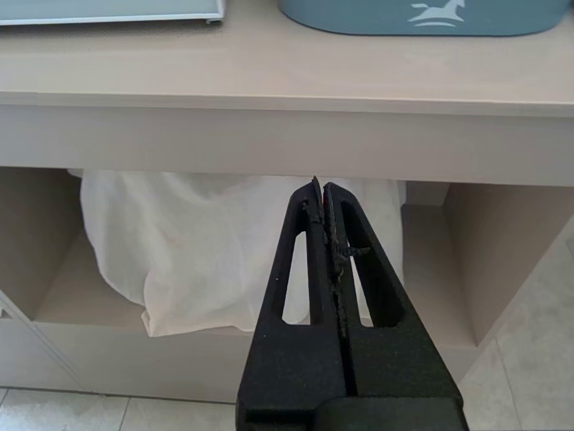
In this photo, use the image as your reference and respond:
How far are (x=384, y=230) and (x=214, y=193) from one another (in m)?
0.27

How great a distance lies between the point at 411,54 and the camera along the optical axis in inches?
16.87

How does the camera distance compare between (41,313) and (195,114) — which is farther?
(41,313)

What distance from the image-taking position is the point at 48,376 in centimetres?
99.3

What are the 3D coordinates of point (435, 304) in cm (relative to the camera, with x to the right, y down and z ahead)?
(27.7, 16.6, 79.0)

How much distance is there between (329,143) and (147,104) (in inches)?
6.92

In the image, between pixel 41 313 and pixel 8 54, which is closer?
pixel 8 54

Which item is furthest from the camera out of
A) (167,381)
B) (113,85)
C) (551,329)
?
(551,329)

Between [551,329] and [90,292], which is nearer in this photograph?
[90,292]

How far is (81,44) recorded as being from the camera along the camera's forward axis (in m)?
0.45

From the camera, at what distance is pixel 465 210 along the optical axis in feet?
2.67

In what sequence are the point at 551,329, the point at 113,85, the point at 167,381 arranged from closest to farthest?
the point at 113,85, the point at 167,381, the point at 551,329

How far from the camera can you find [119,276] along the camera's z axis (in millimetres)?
756

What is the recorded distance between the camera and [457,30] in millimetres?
443

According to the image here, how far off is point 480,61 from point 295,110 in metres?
0.19

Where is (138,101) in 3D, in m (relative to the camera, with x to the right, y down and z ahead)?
(-0.137, -0.105, 0.392)

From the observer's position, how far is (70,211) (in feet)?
2.89

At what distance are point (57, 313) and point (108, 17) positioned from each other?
569 mm

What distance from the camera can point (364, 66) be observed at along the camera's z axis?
0.41 m

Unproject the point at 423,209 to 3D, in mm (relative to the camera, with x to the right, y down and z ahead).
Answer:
(297, -12, 926)

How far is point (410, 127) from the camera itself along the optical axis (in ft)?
1.30

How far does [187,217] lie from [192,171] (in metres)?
0.21

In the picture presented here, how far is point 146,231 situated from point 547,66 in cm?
57.9
